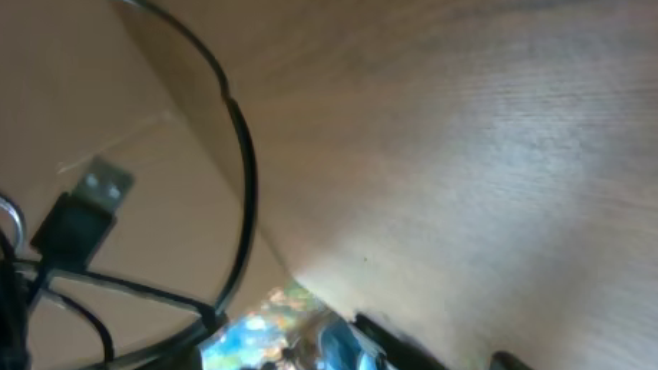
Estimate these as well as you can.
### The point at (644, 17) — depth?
Approx. 0.118 metres

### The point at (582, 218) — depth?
Approx. 0.177 metres

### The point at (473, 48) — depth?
Approx. 0.173 metres

